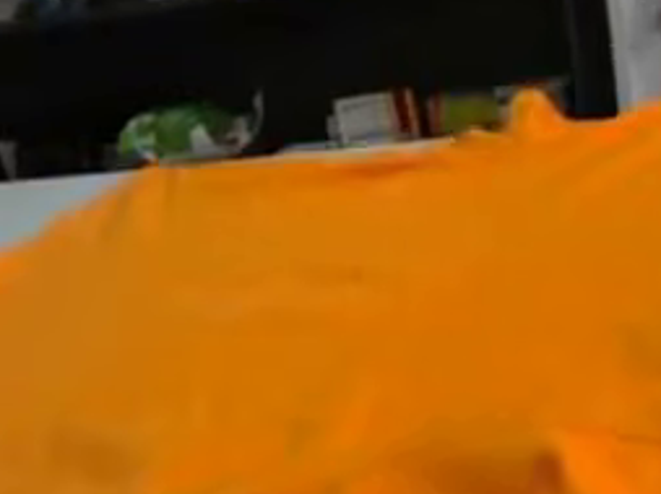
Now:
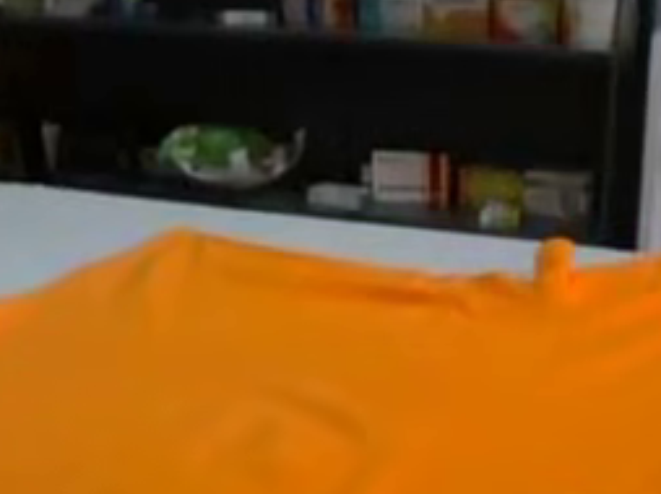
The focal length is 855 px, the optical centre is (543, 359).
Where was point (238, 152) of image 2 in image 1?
[197, 129]
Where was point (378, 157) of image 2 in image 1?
[341, 106]
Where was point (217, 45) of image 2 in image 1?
[152, 21]
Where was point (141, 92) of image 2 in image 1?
[90, 88]
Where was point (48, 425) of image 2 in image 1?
out of view
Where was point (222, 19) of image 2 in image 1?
out of view
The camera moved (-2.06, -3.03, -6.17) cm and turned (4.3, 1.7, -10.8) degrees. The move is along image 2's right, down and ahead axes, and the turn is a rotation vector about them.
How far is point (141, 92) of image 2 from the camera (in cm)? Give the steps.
In image 1: (90, 88)
Lens distortion: small
Corrected for the turn = (90, 88) rotated by (-4.3, -1.7, 10.8) degrees = (121, 72)
Parallax in x = 121 - 141 = -20 px
Pixels from centre = 121 - 543 = -422 px
Depth = (focal length × move right - pixels from centre × move ahead) / parallax = (855 × (-2.06) - (-422) × (-6.17)) / (-20) = (-1761.3 - 2603.74) / (-20) = -4365.04 / (-20) = 218.3 cm
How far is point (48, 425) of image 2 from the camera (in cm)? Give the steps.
In image 1: out of view, so can't triangulate
Depth by eye ≈ 44.4 cm
